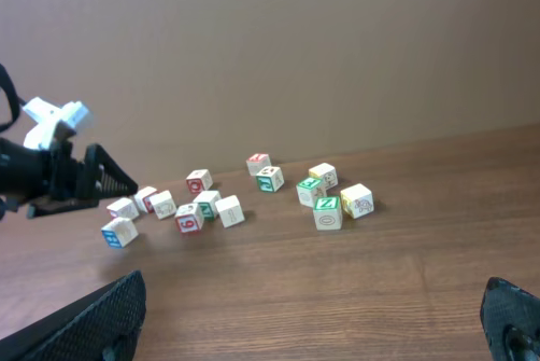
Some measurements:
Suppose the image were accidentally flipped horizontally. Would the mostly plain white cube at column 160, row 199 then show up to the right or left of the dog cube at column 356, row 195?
right

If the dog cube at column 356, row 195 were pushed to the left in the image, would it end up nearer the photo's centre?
yes

